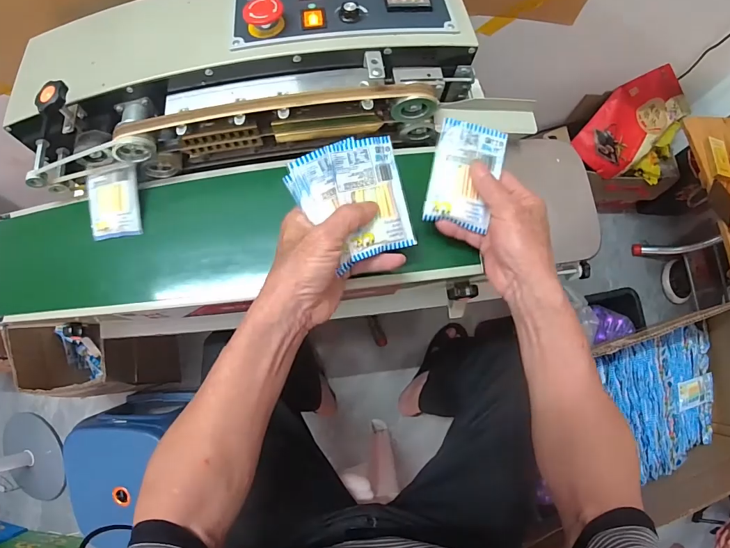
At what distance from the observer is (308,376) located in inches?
34.53

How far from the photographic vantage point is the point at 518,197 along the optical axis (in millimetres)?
374

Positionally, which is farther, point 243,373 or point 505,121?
point 505,121

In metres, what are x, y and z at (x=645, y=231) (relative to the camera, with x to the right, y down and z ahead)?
(0.914, -0.133, 1.170)

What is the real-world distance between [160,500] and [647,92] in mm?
1179

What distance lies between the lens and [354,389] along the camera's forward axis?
1037 millimetres

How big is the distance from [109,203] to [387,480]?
617 millimetres

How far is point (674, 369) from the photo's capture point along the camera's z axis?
73.2 centimetres

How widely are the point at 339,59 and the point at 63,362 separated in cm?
90.9

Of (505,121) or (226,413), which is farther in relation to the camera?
(505,121)

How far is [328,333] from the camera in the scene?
1571mm

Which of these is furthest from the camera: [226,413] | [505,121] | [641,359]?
[641,359]

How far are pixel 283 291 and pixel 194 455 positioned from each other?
0.15 metres

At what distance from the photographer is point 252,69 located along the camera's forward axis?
376 millimetres

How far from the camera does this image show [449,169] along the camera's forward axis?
39.6cm

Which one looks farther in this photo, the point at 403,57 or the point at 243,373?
the point at 403,57

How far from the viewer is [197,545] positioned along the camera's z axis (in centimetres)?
27.4

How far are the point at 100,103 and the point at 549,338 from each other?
0.51m

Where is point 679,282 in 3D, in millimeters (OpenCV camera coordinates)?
(1030, 34, 1120)

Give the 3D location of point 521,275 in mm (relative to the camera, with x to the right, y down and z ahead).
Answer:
(133, 2, 348)

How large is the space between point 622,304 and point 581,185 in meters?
0.56

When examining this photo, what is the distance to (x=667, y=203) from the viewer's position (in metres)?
1.16

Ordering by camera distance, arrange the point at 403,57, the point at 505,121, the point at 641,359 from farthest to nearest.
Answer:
the point at 641,359 → the point at 505,121 → the point at 403,57
